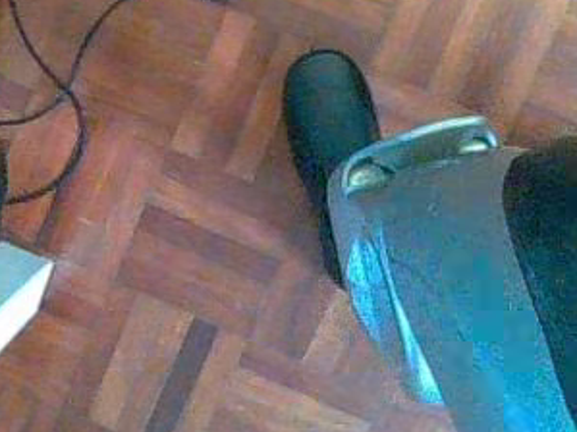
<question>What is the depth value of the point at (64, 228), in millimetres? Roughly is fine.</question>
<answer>702</answer>
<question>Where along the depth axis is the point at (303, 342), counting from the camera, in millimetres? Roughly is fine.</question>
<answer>729</answer>
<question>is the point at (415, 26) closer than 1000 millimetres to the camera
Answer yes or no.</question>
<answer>Yes.</answer>
